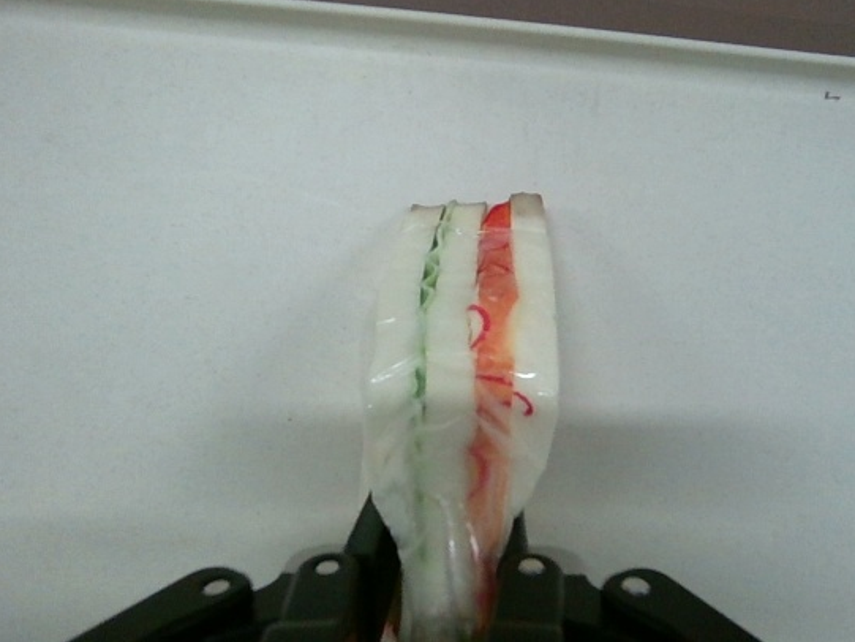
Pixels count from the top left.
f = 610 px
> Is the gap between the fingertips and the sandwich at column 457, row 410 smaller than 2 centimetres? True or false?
False
